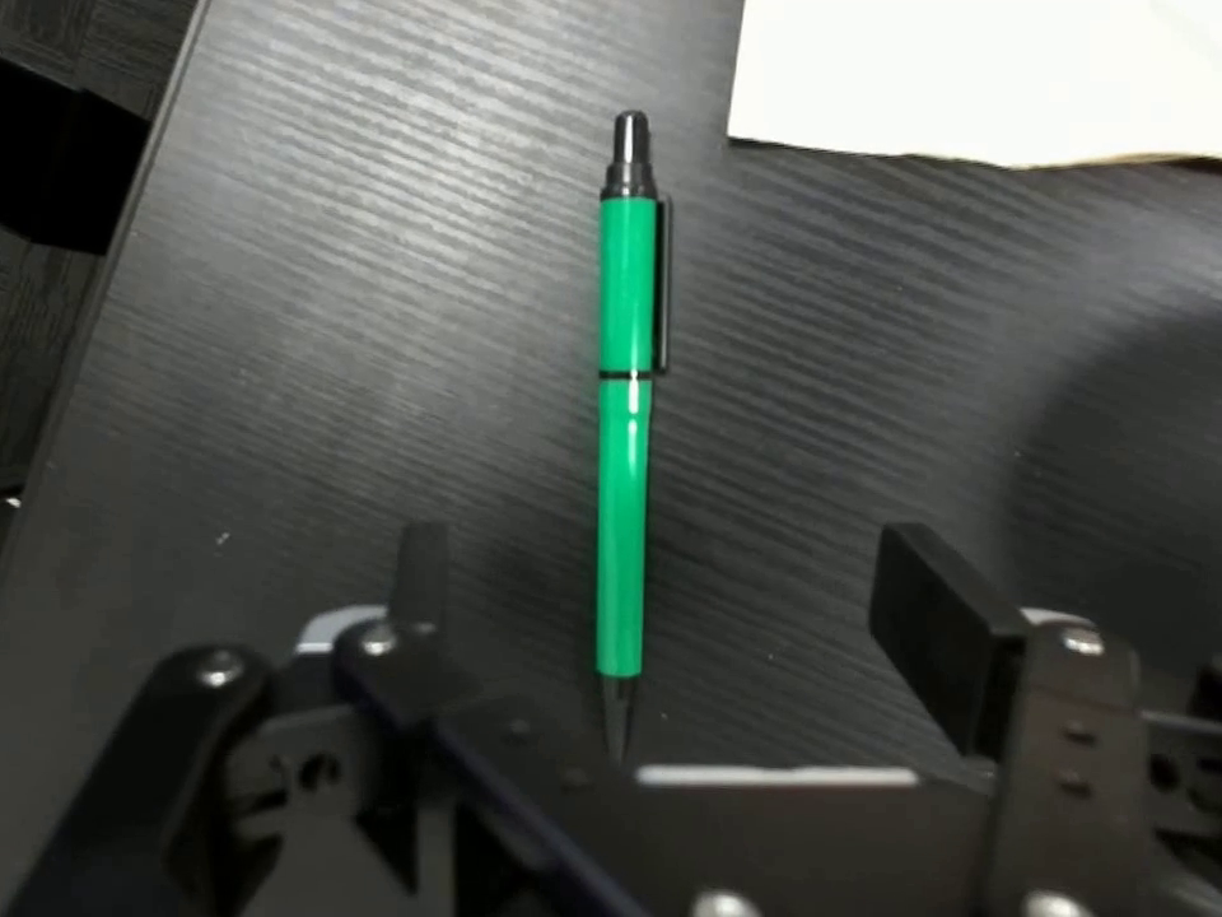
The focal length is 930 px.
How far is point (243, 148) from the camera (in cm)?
20.9
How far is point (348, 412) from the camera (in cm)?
21.4
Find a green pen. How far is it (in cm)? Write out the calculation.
Position in the image: (634, 224)
Edges: (630, 722), (636, 111)
Size in pixels = √((636 − 630)² + (722 − 111)²) = 611 px
True size ≈ 13.5 cm
Depth = focal length × true size / size in pixels = 930 × 13.5 / 611 = 20.5 cm
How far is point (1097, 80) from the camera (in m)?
0.19
